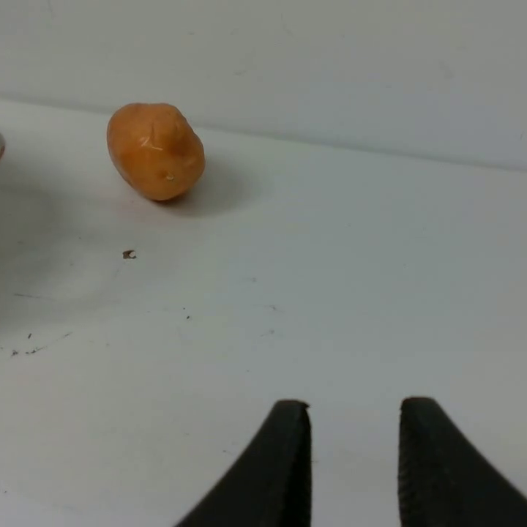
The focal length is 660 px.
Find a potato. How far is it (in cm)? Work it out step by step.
Location: (154, 143)
Edges: (124, 106), (184, 192)
Apparent size = √((184 - 124)² + (192 - 106)²) = 105 px
Physical size ≈ 7.4 cm
Distance from the camera = focal length · physical size / apparent size = 660 · 7.4 / 105 = 46.5 cm
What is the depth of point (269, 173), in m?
0.538
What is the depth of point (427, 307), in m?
0.412
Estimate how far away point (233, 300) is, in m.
0.396
